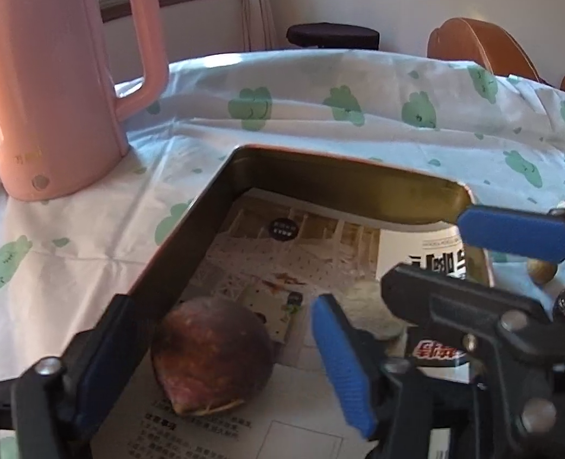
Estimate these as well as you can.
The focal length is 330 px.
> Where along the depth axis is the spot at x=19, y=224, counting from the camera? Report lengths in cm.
I'd estimate 20.8 centimetres.
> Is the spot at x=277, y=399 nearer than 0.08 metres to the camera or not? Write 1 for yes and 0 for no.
0
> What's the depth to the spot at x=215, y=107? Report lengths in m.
About 0.314 metres from the camera.
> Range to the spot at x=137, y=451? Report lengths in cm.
Estimated at 10.7 centimetres.
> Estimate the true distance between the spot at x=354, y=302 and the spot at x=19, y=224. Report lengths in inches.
Looks like 10.1 inches.
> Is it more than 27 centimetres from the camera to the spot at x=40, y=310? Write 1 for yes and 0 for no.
0
